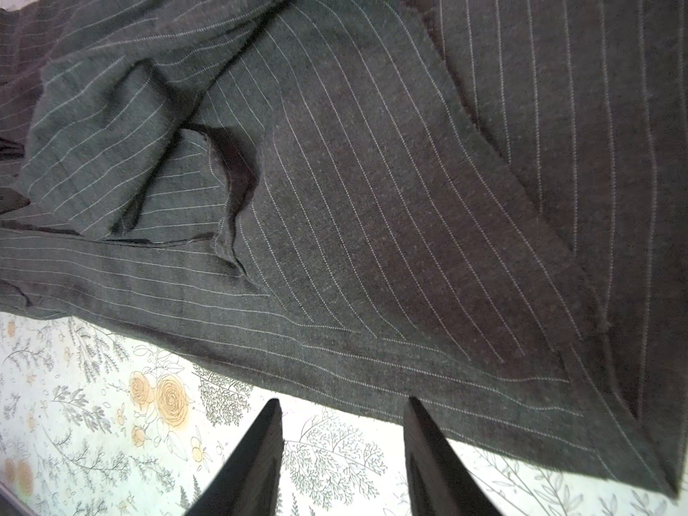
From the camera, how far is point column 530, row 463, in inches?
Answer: 5.2in
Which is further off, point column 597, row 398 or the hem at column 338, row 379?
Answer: the hem at column 338, row 379
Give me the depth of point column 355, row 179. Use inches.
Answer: 5.8in
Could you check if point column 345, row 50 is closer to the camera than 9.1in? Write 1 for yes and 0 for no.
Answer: 1
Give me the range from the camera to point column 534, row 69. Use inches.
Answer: 4.8in
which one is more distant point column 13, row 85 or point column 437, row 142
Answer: point column 13, row 85
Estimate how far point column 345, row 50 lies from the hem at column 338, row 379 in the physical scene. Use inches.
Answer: 6.7in
